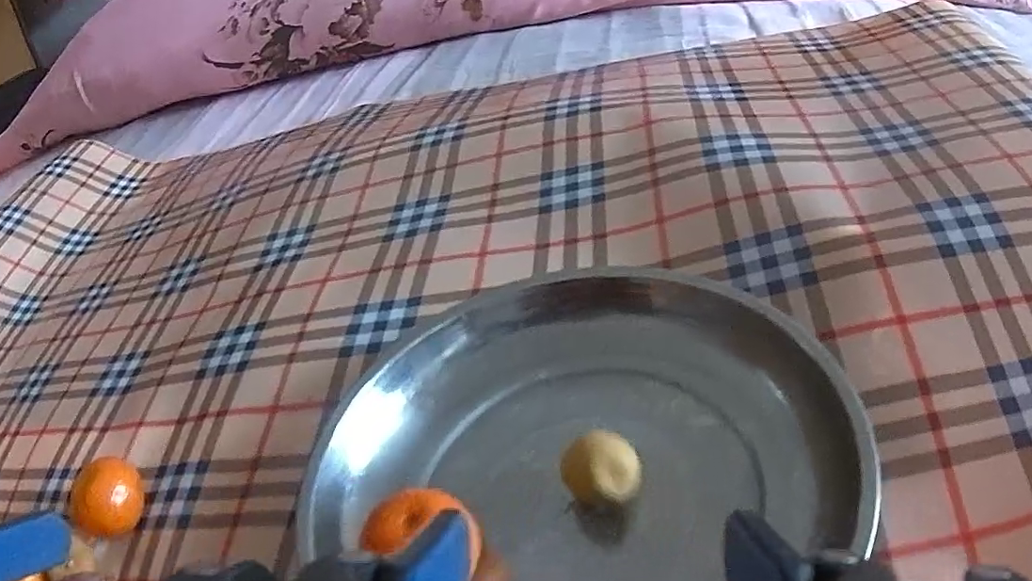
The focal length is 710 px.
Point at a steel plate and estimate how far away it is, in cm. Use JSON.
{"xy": [831, 379], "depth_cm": 25.6}
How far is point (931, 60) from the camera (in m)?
0.449
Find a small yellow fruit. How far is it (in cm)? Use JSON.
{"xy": [599, 466], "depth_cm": 25.4}
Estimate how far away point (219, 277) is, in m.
0.432
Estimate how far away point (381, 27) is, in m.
0.700
